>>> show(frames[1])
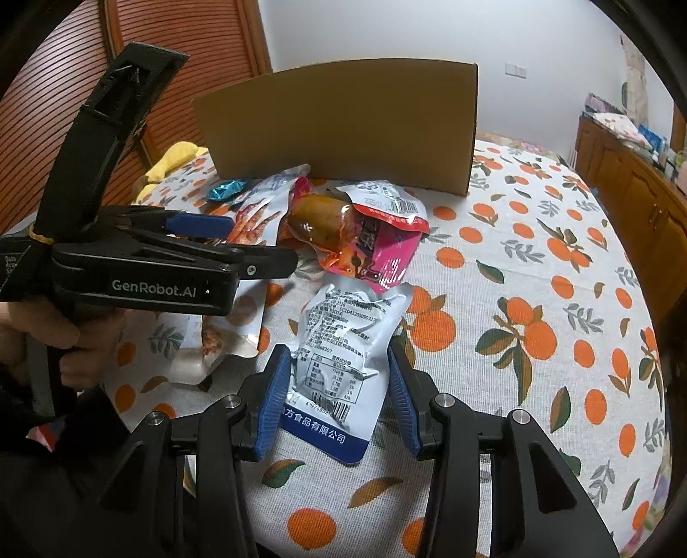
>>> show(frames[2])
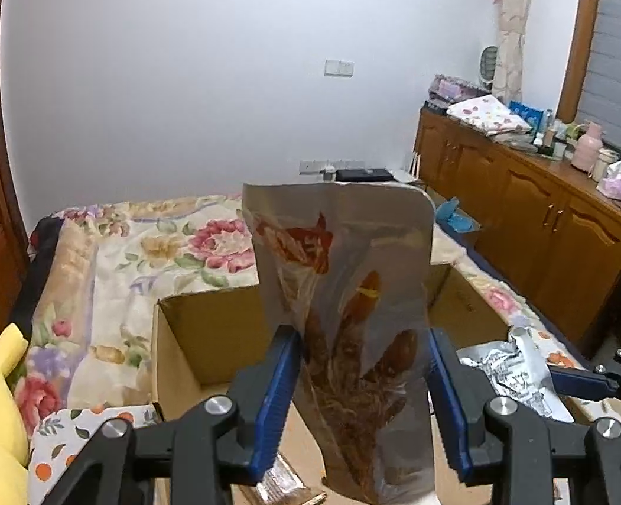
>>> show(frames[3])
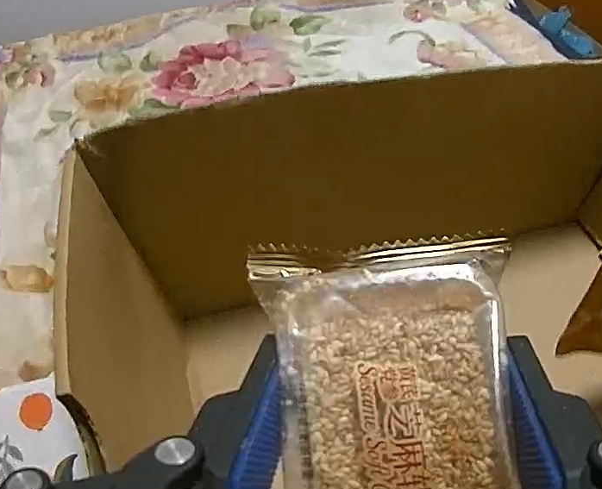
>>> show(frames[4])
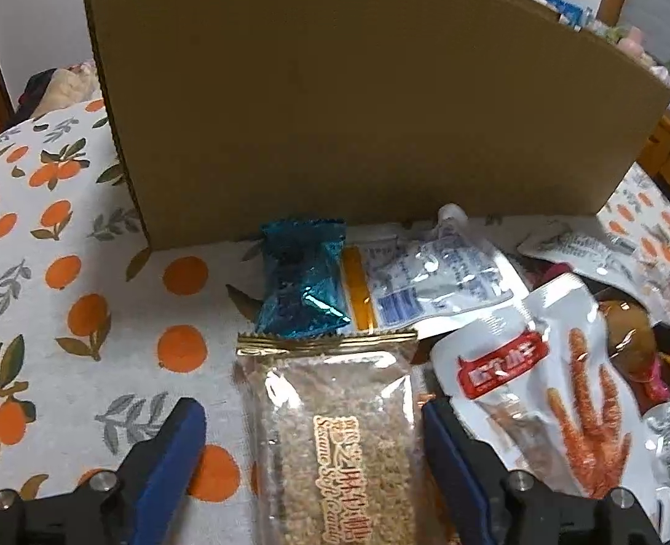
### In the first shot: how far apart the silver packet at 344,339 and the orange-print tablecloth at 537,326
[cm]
11.3 cm

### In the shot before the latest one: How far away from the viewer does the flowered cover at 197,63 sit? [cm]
98.1 cm

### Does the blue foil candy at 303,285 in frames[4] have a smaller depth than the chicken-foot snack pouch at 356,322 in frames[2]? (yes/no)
no

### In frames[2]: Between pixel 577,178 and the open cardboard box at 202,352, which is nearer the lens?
the open cardboard box at 202,352

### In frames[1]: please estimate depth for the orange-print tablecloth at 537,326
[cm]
11.9 cm

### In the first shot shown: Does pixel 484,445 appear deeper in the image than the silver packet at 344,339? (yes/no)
no

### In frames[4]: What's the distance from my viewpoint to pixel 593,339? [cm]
12.4 cm

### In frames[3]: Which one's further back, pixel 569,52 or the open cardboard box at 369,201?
pixel 569,52

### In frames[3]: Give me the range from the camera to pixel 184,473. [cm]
7.6 cm

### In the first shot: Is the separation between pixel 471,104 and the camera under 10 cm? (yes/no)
no

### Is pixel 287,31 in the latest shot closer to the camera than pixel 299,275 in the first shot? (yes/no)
yes

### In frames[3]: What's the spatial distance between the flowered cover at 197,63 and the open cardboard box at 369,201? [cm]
83.4 cm

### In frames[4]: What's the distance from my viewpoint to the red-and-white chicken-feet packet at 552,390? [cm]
11.7 cm

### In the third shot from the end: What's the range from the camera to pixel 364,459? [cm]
10.7 cm

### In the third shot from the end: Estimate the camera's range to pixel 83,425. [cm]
29.4 cm

